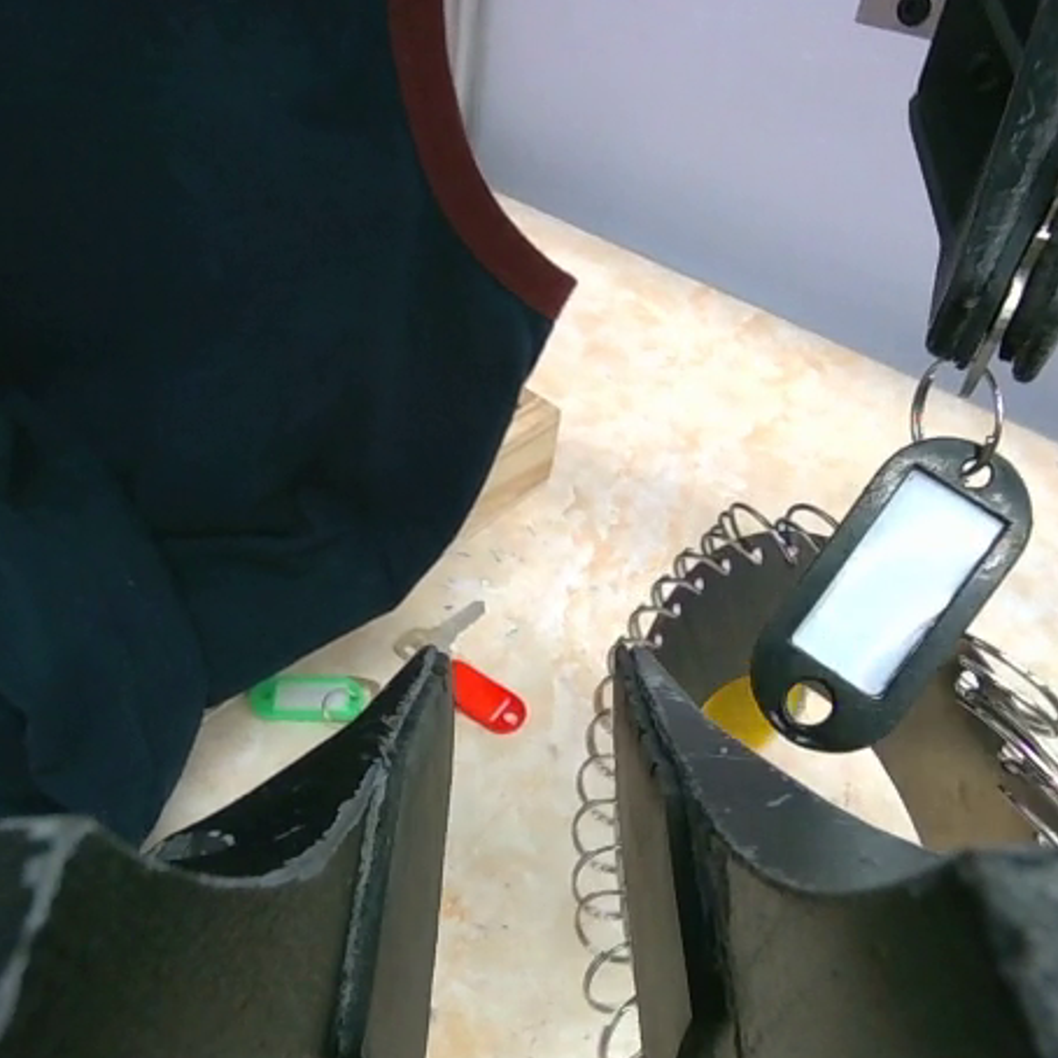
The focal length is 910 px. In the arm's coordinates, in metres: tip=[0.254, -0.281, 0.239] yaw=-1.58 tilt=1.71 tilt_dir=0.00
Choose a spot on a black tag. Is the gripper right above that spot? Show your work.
Black tag: at (928, 541)
Where the gripper would land: below the picture
Error right in the picture ~ 0.051 m
Error up in the picture ~ -0.005 m (as if seen from straight overhead; perspective puts the point's pixel above the landing spot)
Picture right, in the arm's axes = (cos(yaw), sin(yaw)) = (cos(-1.58), sin(-1.58)) = (-0.009, -1.000)
Picture up, in the arm's axes = (-sin(yaw), cos(yaw)) = (1.000, -0.009)
Move = error right * picture right + error up * picture up = 0.051 * (-0.009, -1.000) + (-0.005) * (1.000, -0.009) = (-0.005, -0.051) m
Goal = tip + move = (0.254, -0.281) + (-0.005, -0.051) = (0.249, -0.332) m
Distance to move = sqrt((-0.005)**2 + (-0.051)**2) = 0.051 m
Lined up (within 0.02 m)? 0.051 >= 0.02, so no
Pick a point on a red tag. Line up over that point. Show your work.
Red tag: at (483, 697)
Where the gripper would land: below the picture
Error right in the picture ~ -0.007 m
Error up in the picture ~ 0.165 m
Picture right, in the arm's axes = (cos(yaw), sin(yaw)) = (cos(-1.58), sin(-1.58)) = (-0.009, -1.000)
Picture up, in the arm's axes = (-sin(yaw), cos(yaw)) = (1.000, -0.009)
Move = error right * picture right + error up * picture up = -0.007 * (-0.009, -1.000) + 0.165 * (1.000, -0.009) = (0.165, 0.006) m
Goal = tip + move = (0.254, -0.281) + (0.165, 0.006) = (0.419, -0.275) m
Distance to move = sqrt(0.165**2 + 0.006**2) = 0.165 m
Lined up already (within 0.02 m)? 0.165 >= 0.02, so no
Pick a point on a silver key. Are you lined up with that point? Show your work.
Silver key: at (467, 616)
Where the gripper would land: below the picture
Error right in the picture ~ -0.017 m
Error up in the picture ~ 0.216 m
Picture right, in the arm's axes = (cos(yaw), sin(yaw)) = (cos(-1.58), sin(-1.58)) = (-0.009, -1.000)
Picture up, in the arm's axes = (-sin(yaw), cos(yaw)) = (1.000, -0.009)
Move = error right * picture right + error up * picture up = -0.017 * (-0.009, -1.000) + 0.216 * (1.000, -0.009) = (0.216, 0.015) m
Goal = tip + move = (0.254, -0.281) + (0.216, 0.015) = (0.470, -0.266) m
Distance to move = sqrt(0.216**2 + 0.015**2) = 0.217 m
Lined up (within 0.02 m)? 0.217 >= 0.02, so no
